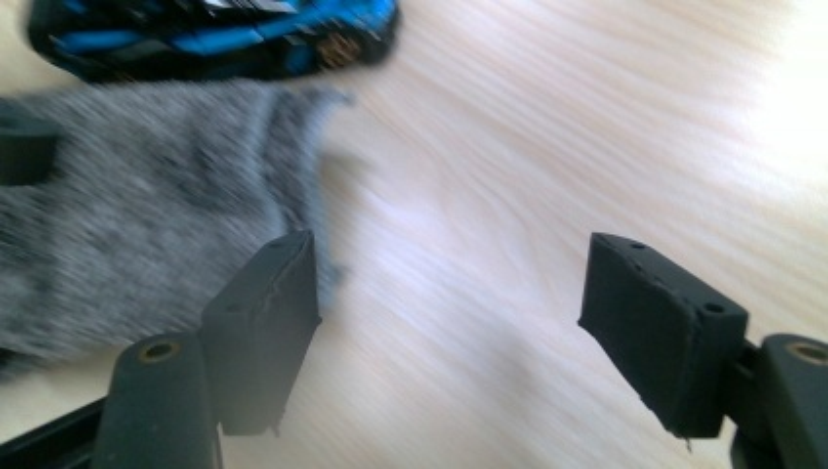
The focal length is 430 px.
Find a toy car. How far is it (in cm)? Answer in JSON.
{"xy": [110, 40], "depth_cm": 16.7}
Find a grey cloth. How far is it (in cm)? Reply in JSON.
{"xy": [182, 184], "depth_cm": 14.2}
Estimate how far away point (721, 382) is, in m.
0.069
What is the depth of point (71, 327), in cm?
13.7
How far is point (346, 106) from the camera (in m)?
0.187
